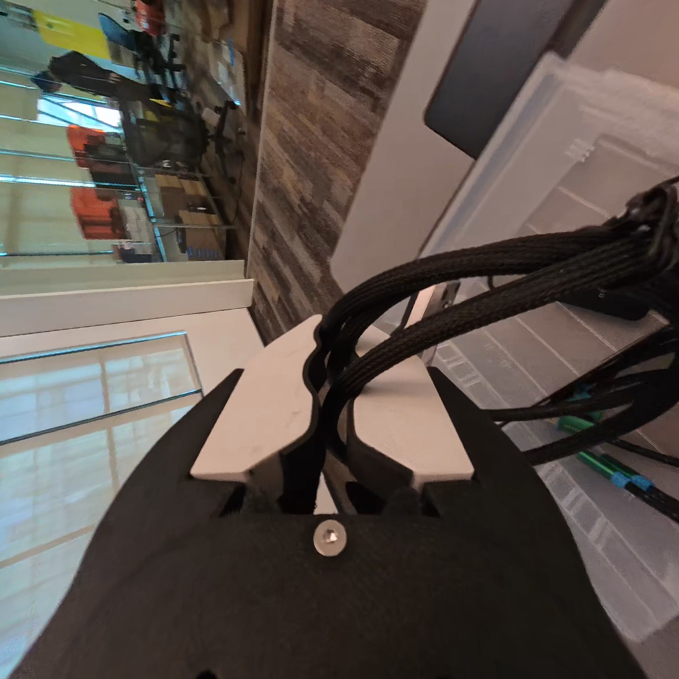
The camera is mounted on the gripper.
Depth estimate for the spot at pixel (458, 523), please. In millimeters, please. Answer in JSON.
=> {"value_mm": 55}
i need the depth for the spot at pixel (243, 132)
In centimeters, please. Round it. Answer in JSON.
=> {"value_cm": 260}
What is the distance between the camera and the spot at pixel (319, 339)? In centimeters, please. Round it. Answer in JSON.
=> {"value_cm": 11}
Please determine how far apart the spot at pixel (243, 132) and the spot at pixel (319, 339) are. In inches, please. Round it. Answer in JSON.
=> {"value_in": 128}
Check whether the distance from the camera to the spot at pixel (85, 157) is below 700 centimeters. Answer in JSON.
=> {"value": true}
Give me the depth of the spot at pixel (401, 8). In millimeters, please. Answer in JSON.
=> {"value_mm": 1097}
